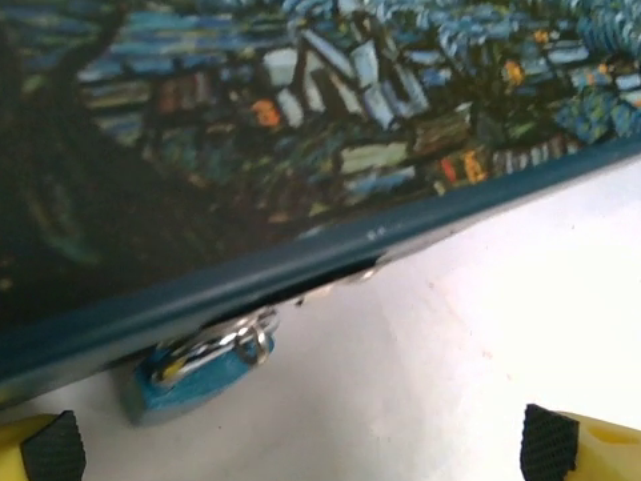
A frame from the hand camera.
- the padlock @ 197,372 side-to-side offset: 20 mm to the left.
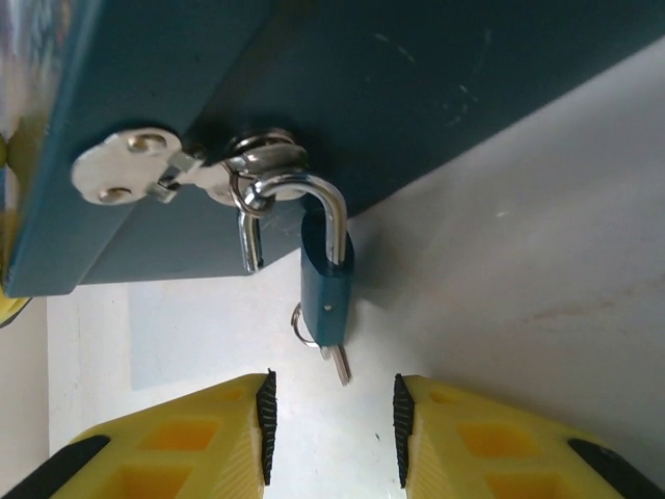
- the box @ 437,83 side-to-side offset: 15 mm to the right.
